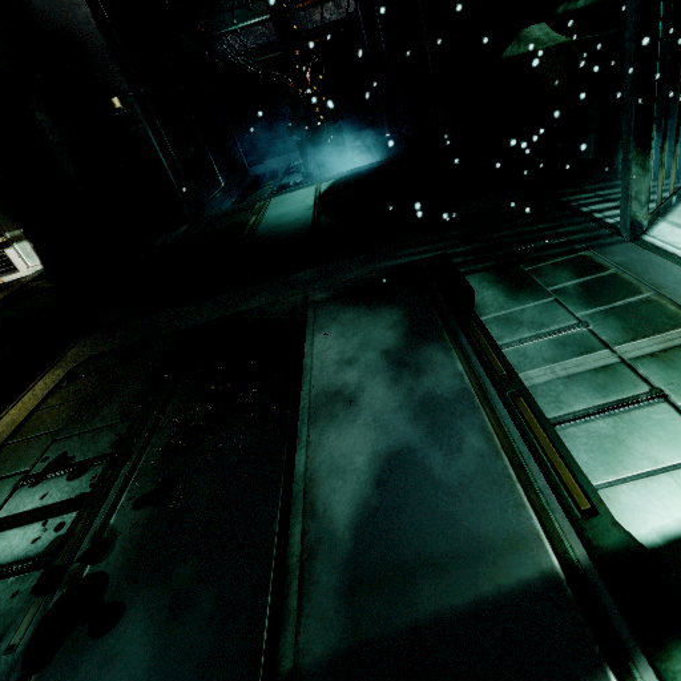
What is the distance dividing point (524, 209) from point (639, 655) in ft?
8.64

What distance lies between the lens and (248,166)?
951 centimetres

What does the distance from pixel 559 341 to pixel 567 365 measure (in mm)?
151

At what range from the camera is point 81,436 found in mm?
2082

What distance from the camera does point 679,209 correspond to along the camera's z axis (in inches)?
84.2

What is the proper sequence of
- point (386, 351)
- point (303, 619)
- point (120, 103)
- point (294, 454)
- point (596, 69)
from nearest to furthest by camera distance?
point (303, 619) → point (294, 454) → point (386, 351) → point (596, 69) → point (120, 103)

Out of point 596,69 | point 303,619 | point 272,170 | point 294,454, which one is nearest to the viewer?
point 303,619

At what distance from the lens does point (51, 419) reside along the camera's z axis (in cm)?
233

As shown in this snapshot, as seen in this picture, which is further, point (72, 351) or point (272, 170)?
point (272, 170)

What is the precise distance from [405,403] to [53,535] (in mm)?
1305

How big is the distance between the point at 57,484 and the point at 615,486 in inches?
78.9

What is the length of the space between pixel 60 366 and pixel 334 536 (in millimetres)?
2539

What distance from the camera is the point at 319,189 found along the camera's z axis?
5.45 meters

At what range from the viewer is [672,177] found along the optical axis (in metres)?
2.03

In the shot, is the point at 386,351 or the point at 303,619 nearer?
the point at 303,619

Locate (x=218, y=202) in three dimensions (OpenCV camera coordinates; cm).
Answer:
(-195, -224, 712)

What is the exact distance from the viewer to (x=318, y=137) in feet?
21.9

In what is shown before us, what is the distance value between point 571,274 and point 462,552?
1470 millimetres

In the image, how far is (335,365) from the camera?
189 cm

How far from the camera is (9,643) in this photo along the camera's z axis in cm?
124

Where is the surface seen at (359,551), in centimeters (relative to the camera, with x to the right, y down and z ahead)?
(5, 55, 111)

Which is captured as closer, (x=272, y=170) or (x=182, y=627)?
(x=182, y=627)

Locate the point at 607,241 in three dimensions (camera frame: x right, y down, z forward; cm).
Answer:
(138, -51, 209)
